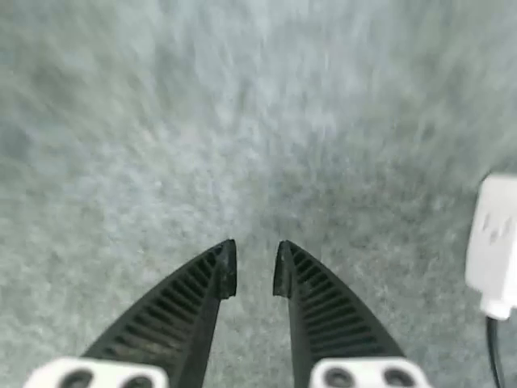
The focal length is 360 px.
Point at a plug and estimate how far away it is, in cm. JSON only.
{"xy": [490, 274], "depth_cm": 15.2}
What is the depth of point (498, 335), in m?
0.172
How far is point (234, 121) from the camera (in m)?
0.158
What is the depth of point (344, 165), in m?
0.162
